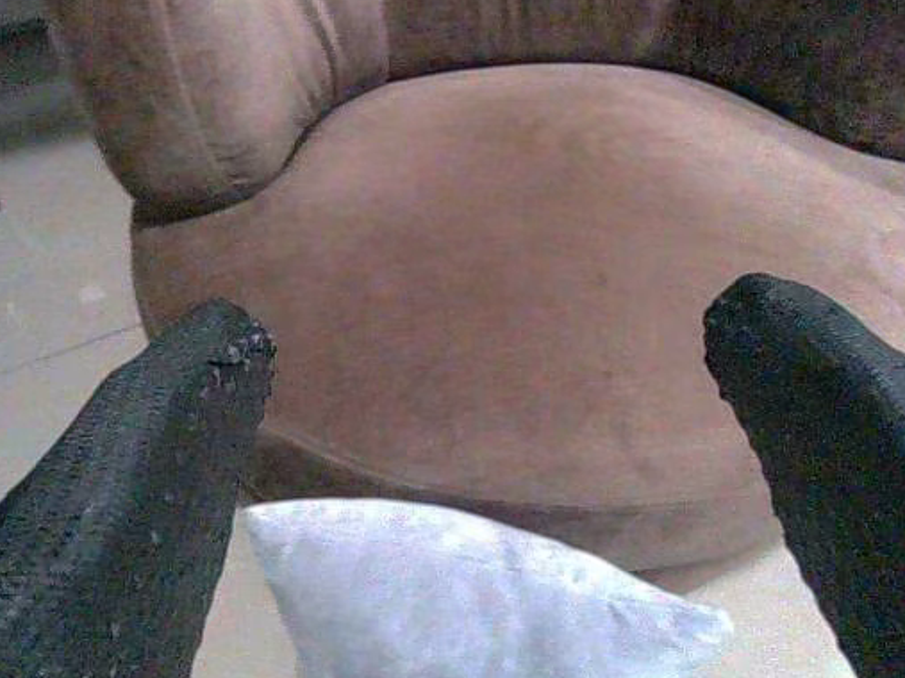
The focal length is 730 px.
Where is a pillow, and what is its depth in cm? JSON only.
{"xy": [472, 627], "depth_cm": 41.9}
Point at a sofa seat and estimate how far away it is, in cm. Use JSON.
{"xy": [577, 248], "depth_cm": 57.0}
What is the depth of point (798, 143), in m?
0.731
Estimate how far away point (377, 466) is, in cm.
49.0
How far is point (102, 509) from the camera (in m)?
0.062
